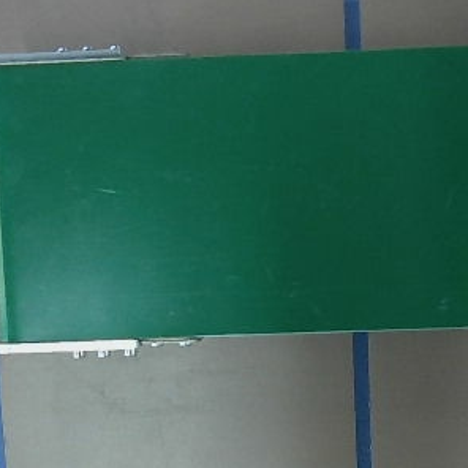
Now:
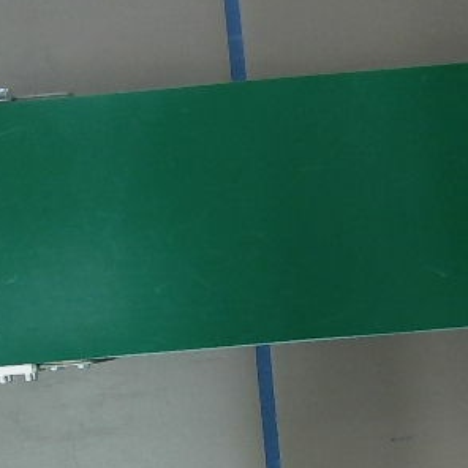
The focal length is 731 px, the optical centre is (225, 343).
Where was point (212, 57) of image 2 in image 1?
[326, 20]
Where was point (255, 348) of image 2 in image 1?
[348, 333]
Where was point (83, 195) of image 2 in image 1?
[194, 164]
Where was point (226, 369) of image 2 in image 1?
[321, 351]
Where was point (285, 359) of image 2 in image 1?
[383, 345]
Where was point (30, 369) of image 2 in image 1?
[132, 345]
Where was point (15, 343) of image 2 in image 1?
[115, 318]
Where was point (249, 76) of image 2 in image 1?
[363, 45]
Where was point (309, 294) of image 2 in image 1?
[427, 281]
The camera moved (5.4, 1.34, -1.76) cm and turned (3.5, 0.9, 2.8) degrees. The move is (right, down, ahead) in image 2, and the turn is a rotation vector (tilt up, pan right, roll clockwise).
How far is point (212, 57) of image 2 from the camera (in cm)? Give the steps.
Same point in image 1: (326, 20)
Lens distortion: small
With the camera's turn undone = (326, 20) rotated by (-3.5, -0.9, -2.8) degrees = (298, 68)
Disparity in x = 298 - 212 = 86 px
Pixels from centre = 298 - 225 = 73 px
Depth = (focal length * move right - pixels from centre * move ahead) / disparity = (731 * 5.4 - 73 * (-1.76)) / 86 = (3947.4 - (-128.48)) / 86 = 4075.88 / 86 = 47.4 cm
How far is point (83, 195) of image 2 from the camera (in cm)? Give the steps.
Same point in image 1: (194, 164)
Lens distortion: small
With the camera's turn undone = (194, 164) rotated by (-3.5, -0.9, -2.8) degrees = (175, 213)
Disparity in x = 175 - 83 = 92 px
Pixels from centre = 175 - 225 = -50 px
Depth = (focal length * move right - pixels from centre * move ahead) / disparity = (731 * 5.4 - (-50) * (-1.76)) / 92 = (3947.4 - 88) / 92 = 3859.4 / 92 = 42.0 cm
